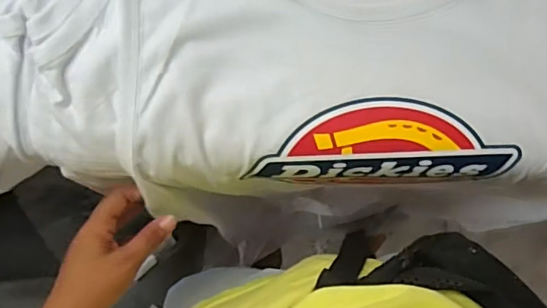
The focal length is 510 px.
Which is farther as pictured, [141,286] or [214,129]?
[141,286]

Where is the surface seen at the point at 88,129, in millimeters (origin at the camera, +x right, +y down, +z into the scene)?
(-138, -20, 424)

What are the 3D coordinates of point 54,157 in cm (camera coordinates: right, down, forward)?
(-17.1, 0.1, 44.6)

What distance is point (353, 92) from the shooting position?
43.1 centimetres

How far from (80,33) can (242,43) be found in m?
0.12

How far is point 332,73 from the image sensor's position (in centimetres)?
43.0

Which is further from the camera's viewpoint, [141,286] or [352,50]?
[141,286]

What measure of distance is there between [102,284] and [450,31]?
1.173 feet

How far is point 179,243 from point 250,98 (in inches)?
14.36

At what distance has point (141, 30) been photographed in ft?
1.36

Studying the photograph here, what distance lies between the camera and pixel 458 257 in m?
0.38

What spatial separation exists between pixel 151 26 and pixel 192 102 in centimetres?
6.6

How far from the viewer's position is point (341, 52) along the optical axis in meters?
0.43

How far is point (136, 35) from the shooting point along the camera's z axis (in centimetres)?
41.5

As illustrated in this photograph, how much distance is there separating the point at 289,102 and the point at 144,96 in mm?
113

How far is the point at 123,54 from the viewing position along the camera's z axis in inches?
16.31

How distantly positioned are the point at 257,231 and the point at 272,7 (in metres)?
0.46

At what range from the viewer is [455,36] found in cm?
43.2

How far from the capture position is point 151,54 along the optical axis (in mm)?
417

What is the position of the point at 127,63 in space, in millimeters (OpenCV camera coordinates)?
(-108, -71, 415)
